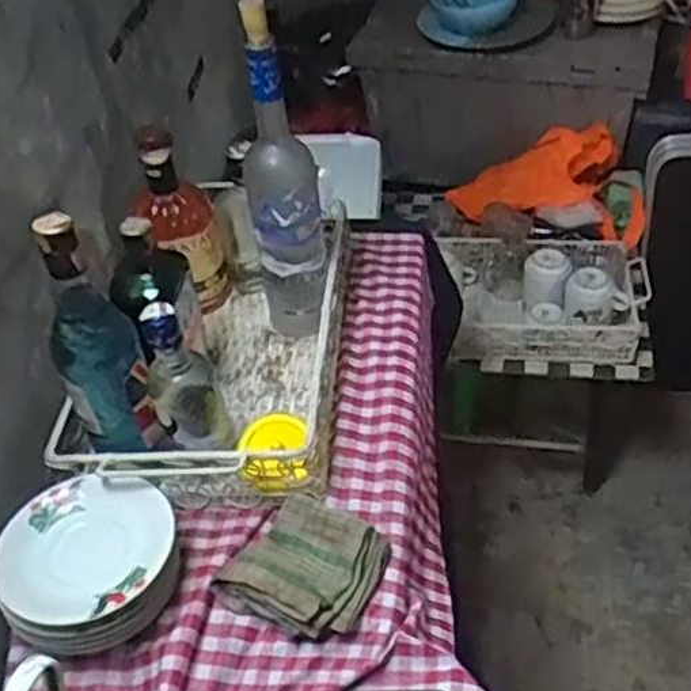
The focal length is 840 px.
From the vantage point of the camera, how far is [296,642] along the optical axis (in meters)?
0.73

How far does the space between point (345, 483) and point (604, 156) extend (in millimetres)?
1061

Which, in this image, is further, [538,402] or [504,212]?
[538,402]

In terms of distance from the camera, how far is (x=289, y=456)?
77.1 centimetres

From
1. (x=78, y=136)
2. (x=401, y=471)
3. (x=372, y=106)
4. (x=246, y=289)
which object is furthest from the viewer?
(x=372, y=106)

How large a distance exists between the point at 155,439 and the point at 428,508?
29.1cm

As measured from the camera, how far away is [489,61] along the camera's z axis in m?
1.58

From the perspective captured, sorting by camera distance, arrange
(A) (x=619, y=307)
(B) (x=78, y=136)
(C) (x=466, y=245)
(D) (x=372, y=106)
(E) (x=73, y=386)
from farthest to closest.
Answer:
(D) (x=372, y=106), (C) (x=466, y=245), (A) (x=619, y=307), (B) (x=78, y=136), (E) (x=73, y=386)

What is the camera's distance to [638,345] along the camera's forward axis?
1436mm

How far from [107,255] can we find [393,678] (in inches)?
23.16

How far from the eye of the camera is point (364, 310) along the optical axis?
3.340 feet

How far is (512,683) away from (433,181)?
1063mm

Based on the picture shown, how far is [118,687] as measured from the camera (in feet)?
2.40

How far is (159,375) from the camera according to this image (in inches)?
30.54

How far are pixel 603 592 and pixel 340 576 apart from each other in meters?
0.98

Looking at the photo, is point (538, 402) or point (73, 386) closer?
point (73, 386)

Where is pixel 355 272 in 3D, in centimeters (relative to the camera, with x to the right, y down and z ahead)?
(1.3, -9.1, 105.9)

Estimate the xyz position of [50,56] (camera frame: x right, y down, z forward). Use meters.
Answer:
(-0.303, -0.299, 0.914)

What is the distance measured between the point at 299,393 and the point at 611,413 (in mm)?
1096

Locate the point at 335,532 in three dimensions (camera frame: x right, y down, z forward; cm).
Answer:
(-0.8, 17.1, 76.7)

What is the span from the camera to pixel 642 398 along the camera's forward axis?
6.280ft

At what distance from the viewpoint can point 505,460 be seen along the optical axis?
5.943 ft
